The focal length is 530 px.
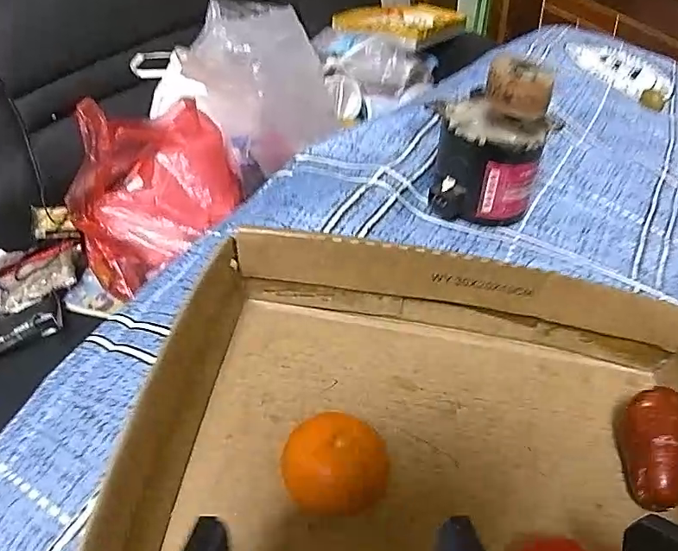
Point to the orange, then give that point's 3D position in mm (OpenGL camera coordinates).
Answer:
[335,463], at (-1, -54, -148)

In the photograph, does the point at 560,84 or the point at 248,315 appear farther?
the point at 560,84

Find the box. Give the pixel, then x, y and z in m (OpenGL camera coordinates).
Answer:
(446, 293), at (0.042, -0.006, -0.210)

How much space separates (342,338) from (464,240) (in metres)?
0.097

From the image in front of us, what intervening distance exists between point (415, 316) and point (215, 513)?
11.4 cm

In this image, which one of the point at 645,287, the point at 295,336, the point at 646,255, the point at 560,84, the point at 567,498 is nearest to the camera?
the point at 567,498

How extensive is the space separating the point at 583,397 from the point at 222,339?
0.150 metres

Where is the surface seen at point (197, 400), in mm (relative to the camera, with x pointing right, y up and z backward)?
(-51, -44, -183)

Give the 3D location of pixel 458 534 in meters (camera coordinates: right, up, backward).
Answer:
(0.025, -0.053, -0.100)

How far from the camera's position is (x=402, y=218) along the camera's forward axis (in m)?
0.283

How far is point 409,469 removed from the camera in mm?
174

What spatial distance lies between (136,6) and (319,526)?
0.970m

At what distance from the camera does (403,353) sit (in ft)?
0.696

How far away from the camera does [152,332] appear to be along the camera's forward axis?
0.217 metres

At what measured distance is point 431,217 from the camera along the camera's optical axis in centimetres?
28.7

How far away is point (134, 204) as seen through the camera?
0.598 meters

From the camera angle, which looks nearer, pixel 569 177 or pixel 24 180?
pixel 569 177

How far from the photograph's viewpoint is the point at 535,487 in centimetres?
17.0

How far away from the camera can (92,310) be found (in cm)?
67.2
